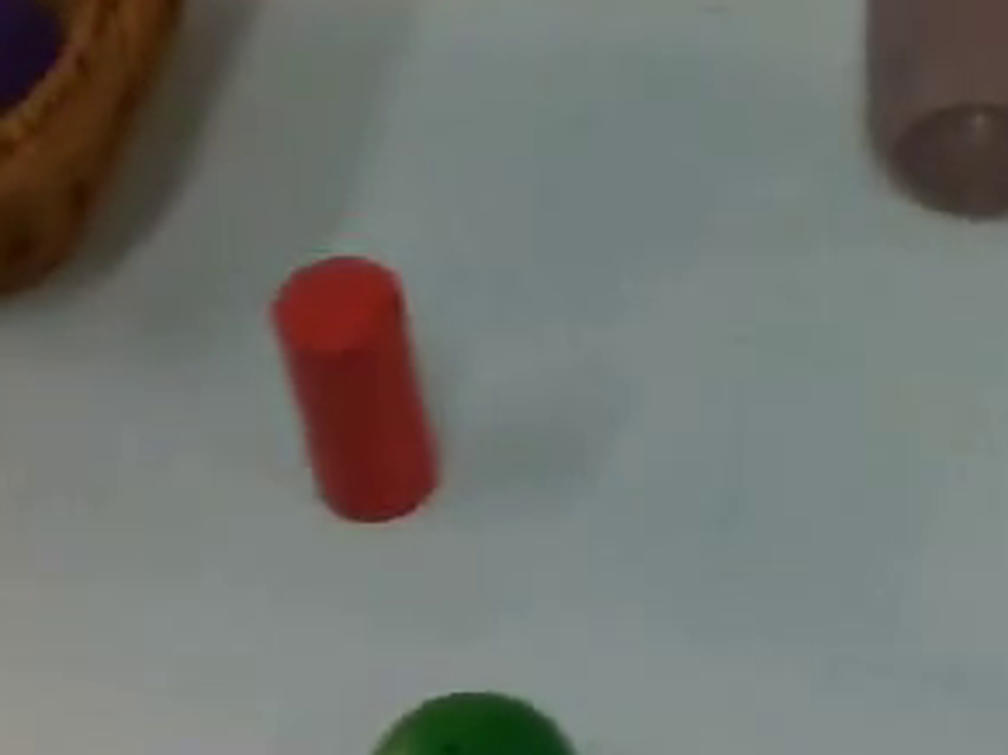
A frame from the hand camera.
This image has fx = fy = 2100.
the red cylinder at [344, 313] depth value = 46 centimeters.
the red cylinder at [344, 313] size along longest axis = 6 centimeters.
